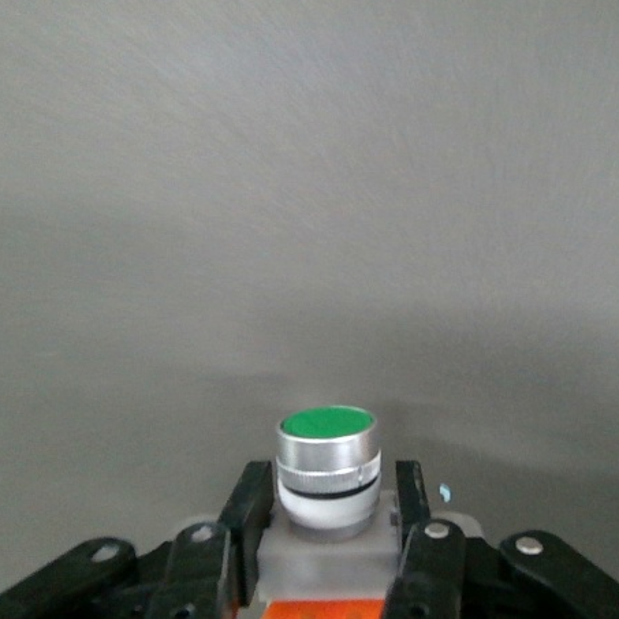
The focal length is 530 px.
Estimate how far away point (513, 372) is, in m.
0.203
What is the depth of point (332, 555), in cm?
13.3
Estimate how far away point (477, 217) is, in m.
0.192
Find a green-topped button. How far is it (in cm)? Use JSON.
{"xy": [323, 421], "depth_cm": 14.7}
